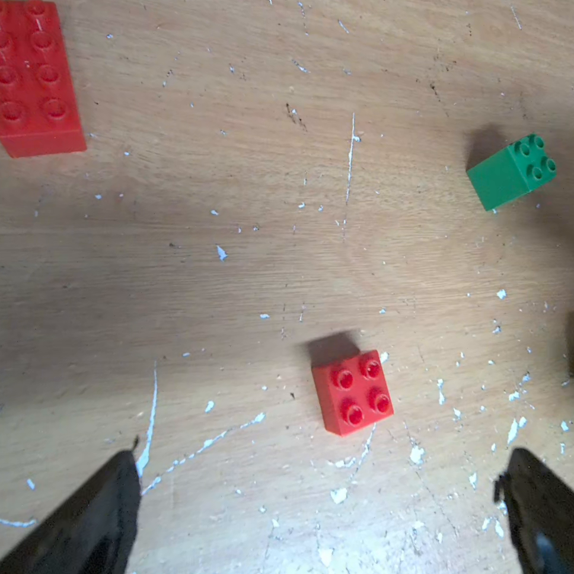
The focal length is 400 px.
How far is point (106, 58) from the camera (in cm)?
21.3
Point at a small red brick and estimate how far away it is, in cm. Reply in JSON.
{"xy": [351, 391], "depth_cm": 20.1}
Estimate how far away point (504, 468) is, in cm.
24.6
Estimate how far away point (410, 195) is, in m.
0.27
